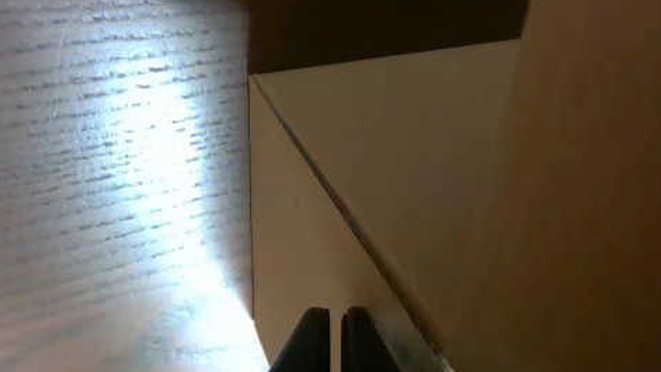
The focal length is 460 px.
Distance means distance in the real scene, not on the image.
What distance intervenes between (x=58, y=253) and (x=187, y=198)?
4.3 cm

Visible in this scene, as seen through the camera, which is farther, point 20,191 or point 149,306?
point 149,306

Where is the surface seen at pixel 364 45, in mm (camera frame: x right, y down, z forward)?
(11, -46, 147)

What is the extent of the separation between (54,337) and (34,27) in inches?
4.62

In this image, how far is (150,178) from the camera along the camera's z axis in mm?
143

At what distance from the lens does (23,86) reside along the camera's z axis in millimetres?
109

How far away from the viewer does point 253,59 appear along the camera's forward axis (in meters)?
0.132

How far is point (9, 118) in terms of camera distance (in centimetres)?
11.2

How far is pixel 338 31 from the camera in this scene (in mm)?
139

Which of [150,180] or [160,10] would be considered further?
[150,180]

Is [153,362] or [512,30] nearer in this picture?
[512,30]

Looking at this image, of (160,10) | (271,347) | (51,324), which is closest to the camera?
(160,10)

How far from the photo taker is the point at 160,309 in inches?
7.27

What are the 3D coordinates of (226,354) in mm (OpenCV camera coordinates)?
(-52, 84, 230)

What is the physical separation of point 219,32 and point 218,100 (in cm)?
2.1

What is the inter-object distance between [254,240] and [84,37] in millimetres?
94

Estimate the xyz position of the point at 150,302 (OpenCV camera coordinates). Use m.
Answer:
(-0.070, 0.045, 0.180)

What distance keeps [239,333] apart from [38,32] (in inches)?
6.37

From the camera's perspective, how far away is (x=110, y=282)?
16.3 cm

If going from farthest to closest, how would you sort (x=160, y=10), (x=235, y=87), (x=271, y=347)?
(x=271, y=347)
(x=235, y=87)
(x=160, y=10)

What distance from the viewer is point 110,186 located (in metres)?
0.138

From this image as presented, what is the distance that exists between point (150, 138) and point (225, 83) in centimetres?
2.7

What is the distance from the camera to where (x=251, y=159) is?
15.2 cm
